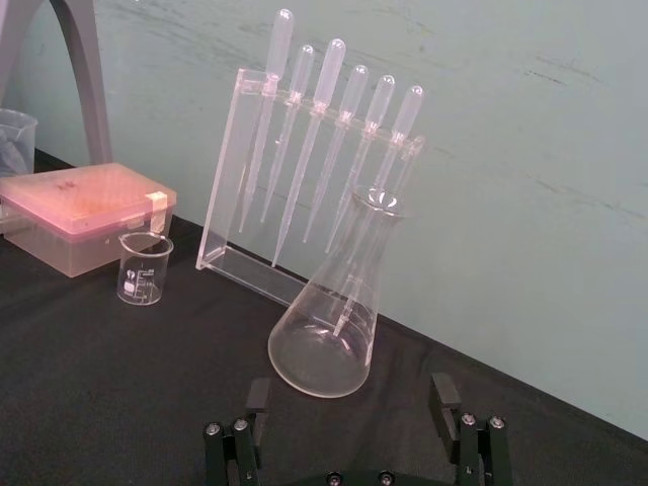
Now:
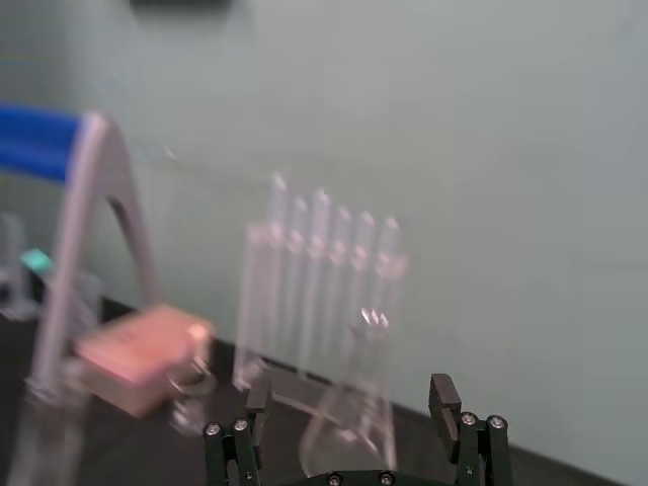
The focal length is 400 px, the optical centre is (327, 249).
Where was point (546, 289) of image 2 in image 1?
[538, 218]
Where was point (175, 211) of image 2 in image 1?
[138, 72]
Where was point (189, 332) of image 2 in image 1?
[146, 195]
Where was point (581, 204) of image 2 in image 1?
[600, 130]
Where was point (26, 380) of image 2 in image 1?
out of view
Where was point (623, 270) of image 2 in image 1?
[621, 210]
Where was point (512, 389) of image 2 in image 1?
[478, 316]
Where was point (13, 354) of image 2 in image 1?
out of view
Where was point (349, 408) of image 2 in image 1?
[334, 297]
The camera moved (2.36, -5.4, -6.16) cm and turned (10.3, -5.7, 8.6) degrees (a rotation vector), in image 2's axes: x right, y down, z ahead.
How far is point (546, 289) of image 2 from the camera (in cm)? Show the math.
In image 1: (538, 218)
Lens distortion: small
Corrected for the turn = (538, 218) rotated by (-10.3, 5.7, -8.6) degrees = (588, 254)
Shift in x = 588 − 546 = 42 px
Pixels from centre = 588 − 327 = 261 px
Depth = (focal length × move right − pixels from centre × move ahead) / shift = (400 × 2.36 − 261 × (-6.16)) / 42 = (944 − (-1607.76)) / 42 = 2551.76 / 42 = 60.8 cm
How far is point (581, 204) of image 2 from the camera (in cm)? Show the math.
In image 1: (600, 130)
Lens distortion: small
Corrected for the turn = (600, 130) rotated by (-10.3, 5.7, -8.6) degrees = (631, 156)
Shift in x = 631 − 581 = 50 px
Pixels from centre = 631 − 327 = 304 px
Depth = (focal length × move right − pixels from centre × move ahead) / shift = (400 × 2.36 − 304 × (-6.16)) / 50 = (944 − (-1872.64)) / 50 = 2816.64 / 50 = 56.3 cm
